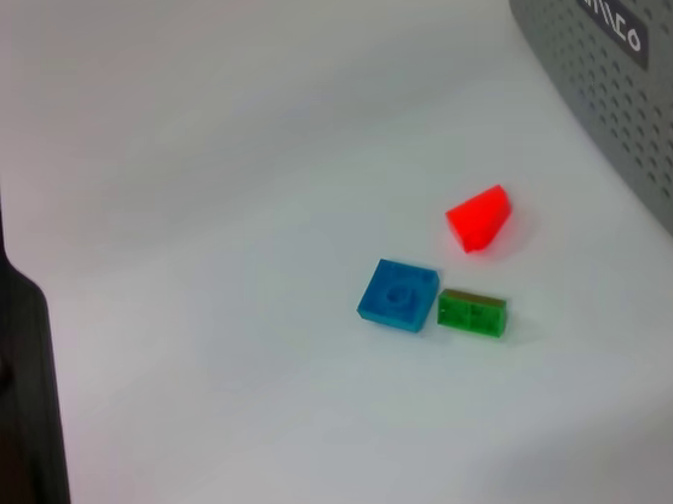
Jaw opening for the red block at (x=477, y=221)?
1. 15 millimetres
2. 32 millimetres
2
